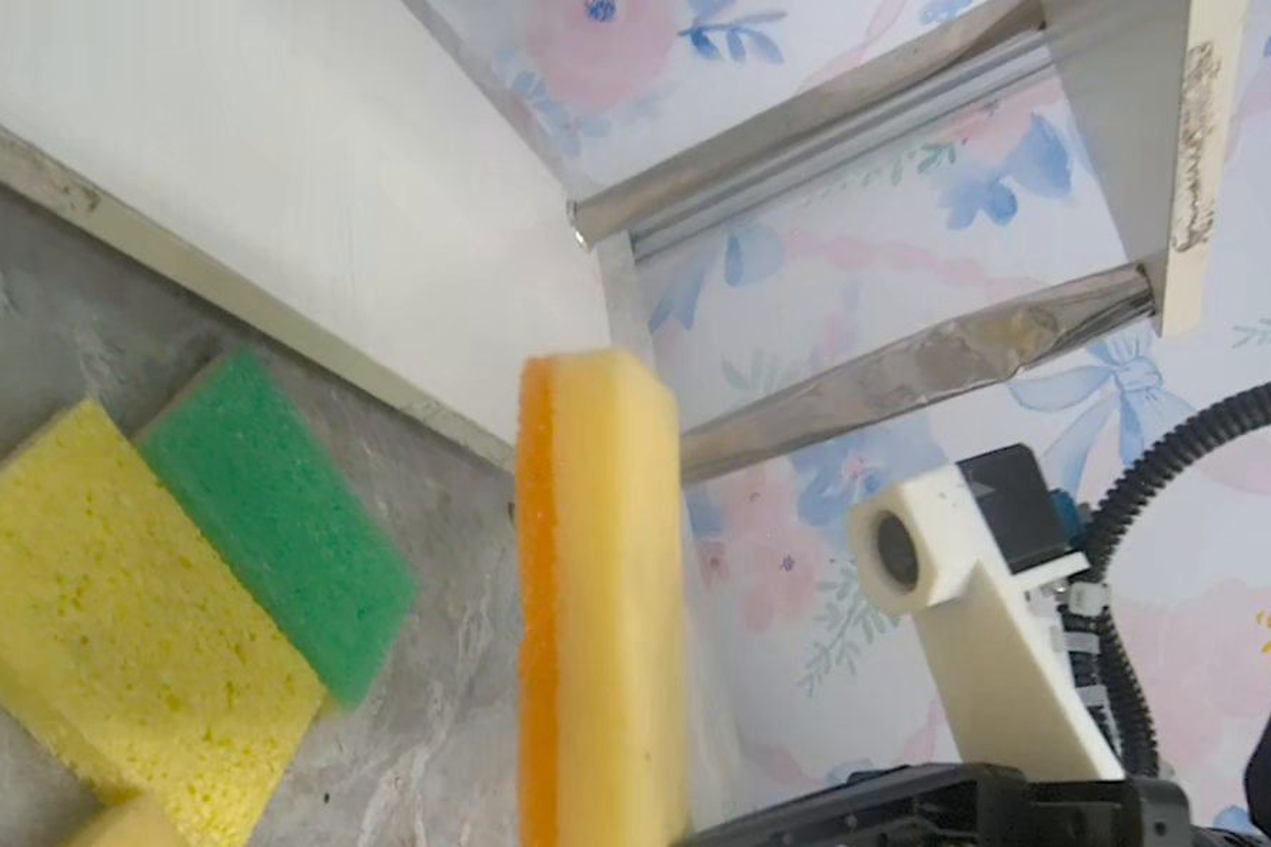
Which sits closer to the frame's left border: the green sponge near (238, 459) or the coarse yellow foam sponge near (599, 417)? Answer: the green sponge
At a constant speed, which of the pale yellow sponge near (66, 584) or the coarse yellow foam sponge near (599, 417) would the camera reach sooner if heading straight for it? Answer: the coarse yellow foam sponge
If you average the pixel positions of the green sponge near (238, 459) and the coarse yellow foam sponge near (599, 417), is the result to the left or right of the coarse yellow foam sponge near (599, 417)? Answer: left
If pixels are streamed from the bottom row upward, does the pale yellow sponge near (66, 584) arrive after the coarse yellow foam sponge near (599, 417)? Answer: no
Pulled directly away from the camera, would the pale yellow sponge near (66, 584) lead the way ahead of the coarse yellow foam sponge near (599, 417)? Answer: yes
